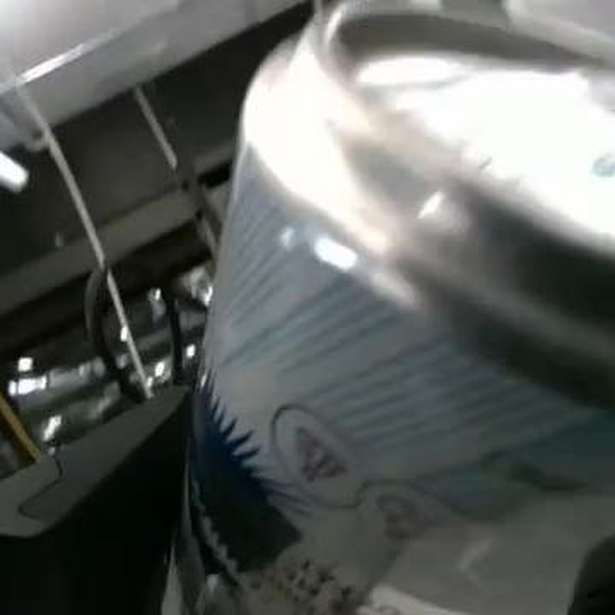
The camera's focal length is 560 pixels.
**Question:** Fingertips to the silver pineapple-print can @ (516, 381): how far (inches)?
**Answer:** I estimate 2.3 inches.

